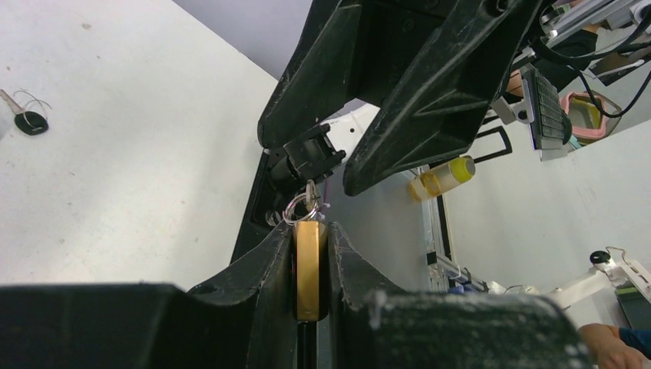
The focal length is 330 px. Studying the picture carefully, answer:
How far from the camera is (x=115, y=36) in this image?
0.503m

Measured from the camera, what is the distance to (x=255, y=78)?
68.5cm

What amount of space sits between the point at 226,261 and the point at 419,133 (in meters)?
0.400

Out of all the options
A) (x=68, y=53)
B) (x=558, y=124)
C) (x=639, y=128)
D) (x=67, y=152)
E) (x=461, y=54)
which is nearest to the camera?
(x=461, y=54)

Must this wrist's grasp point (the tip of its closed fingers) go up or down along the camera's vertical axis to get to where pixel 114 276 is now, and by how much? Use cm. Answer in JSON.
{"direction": "down", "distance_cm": 8.3}

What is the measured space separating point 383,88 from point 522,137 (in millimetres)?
2911

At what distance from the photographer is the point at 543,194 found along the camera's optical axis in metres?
2.294

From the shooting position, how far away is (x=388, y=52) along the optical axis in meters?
0.165

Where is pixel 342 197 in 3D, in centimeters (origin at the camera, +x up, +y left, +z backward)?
(-1.8, -4.0, -71.9)

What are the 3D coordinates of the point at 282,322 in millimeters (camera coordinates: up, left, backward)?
(-37, 12, -92)

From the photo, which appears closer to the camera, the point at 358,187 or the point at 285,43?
the point at 358,187

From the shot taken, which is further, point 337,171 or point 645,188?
point 645,188

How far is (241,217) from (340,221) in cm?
23.1

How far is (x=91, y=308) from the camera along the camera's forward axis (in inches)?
1.28

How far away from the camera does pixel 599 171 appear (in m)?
2.100

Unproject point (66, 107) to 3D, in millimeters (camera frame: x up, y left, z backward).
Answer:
(103, 325, -414)

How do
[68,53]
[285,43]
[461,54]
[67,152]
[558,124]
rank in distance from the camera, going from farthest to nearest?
[558,124] → [285,43] → [68,53] → [67,152] → [461,54]

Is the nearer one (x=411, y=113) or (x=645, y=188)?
(x=411, y=113)

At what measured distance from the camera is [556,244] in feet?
6.826

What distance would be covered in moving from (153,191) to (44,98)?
166 mm

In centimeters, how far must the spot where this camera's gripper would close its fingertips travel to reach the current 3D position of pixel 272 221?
41.5

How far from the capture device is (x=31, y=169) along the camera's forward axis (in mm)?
364

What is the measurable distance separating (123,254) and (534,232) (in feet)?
8.104

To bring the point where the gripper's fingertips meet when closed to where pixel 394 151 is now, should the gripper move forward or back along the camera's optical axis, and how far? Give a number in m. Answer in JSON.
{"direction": "back", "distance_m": 0.021}

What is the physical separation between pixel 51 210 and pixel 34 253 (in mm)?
49

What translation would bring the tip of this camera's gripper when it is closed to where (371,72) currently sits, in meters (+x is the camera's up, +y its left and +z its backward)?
(0.078, -0.030, -0.025)

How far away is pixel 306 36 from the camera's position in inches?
5.23
